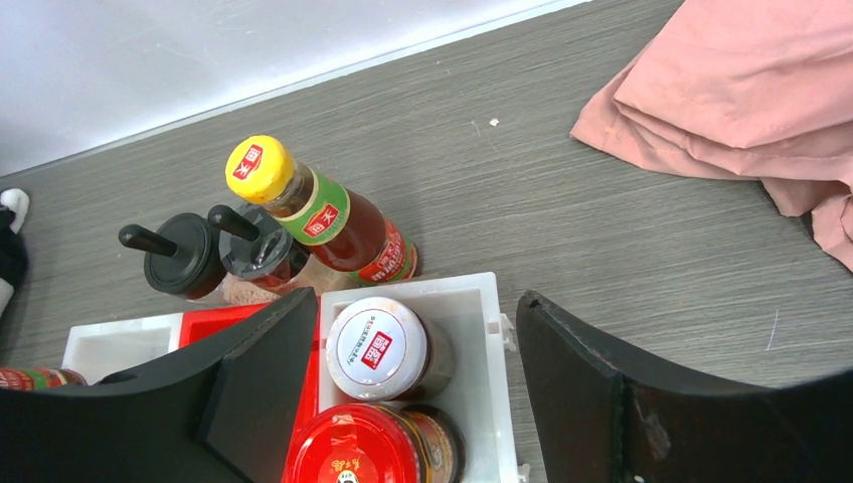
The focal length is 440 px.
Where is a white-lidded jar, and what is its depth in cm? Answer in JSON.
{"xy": [389, 349], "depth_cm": 25.2}
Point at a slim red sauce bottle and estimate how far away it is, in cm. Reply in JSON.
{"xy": [330, 218], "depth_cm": 24.7}
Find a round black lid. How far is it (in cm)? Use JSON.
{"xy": [185, 271], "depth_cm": 30.7}
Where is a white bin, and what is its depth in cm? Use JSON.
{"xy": [454, 301], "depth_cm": 29.0}
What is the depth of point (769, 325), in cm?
28.1
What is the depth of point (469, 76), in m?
0.42
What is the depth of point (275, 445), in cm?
11.2
